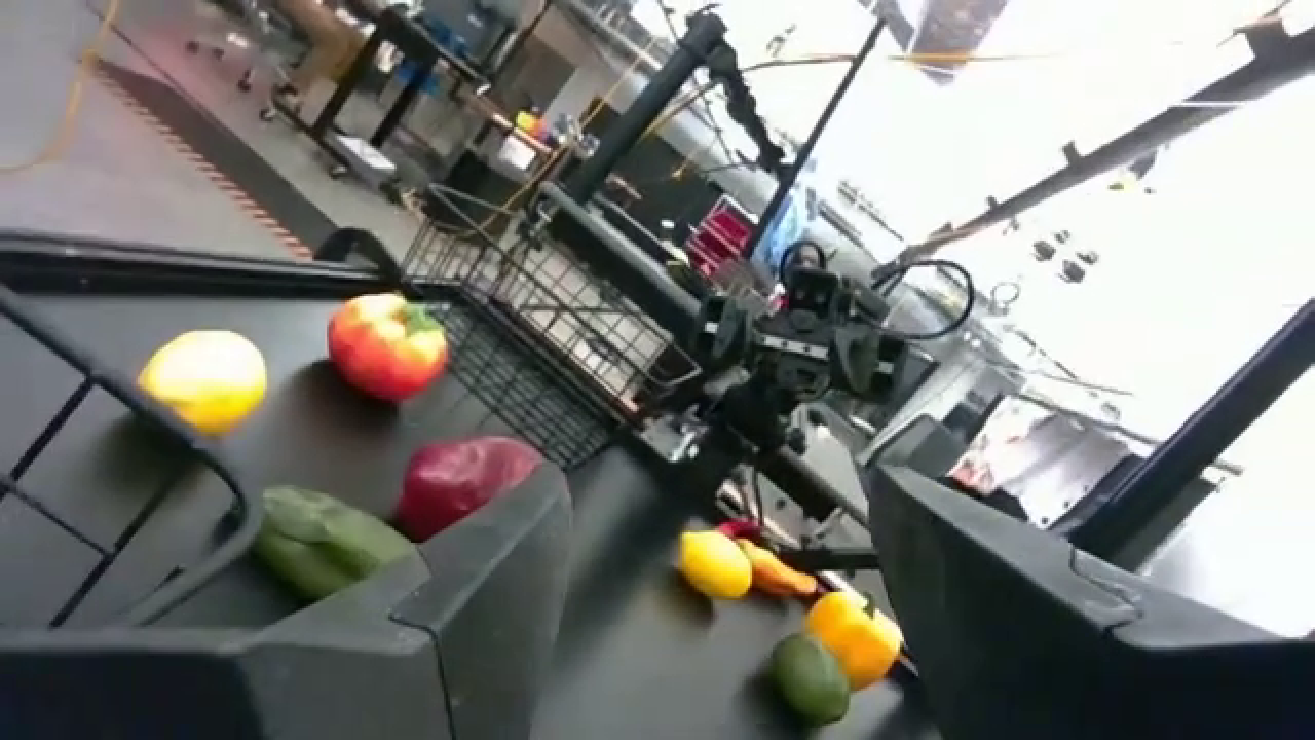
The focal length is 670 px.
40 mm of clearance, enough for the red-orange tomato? no
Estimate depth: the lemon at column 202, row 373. ~313 mm
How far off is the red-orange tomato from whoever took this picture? ~454 mm
